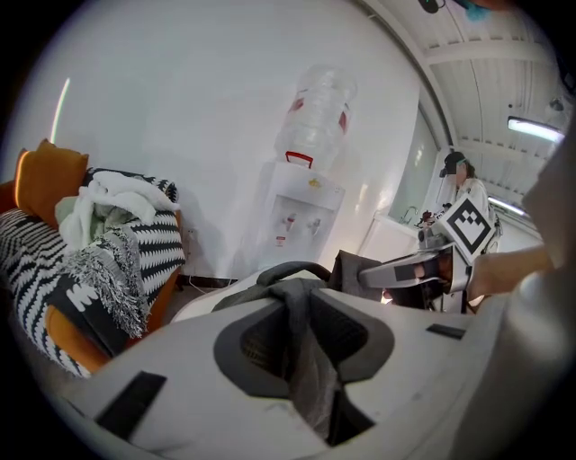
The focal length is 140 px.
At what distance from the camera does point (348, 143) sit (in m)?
0.743

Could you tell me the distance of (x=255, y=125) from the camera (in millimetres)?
537

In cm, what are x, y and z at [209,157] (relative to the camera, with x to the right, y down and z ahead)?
(-38.3, -31.7, 51.9)

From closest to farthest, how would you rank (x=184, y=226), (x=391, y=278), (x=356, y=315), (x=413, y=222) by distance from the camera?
1. (x=356, y=315)
2. (x=391, y=278)
3. (x=184, y=226)
4. (x=413, y=222)

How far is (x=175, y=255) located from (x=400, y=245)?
131.9 centimetres

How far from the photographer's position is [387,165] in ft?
3.148

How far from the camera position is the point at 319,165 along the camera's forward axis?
1.583 ft

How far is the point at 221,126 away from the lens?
19.12 inches

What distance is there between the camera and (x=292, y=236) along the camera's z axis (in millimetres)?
498

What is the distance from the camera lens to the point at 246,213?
68.1 centimetres

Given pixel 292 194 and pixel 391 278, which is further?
pixel 292 194

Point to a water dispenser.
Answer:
[301, 211]

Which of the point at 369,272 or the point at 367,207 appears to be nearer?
the point at 369,272

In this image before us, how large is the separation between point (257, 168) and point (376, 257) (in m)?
1.101

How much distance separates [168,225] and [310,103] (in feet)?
2.179

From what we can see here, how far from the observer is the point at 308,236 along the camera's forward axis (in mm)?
519

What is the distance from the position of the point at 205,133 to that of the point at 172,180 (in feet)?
0.860

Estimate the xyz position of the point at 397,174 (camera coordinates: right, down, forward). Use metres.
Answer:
(0.994, -0.503, 1.067)
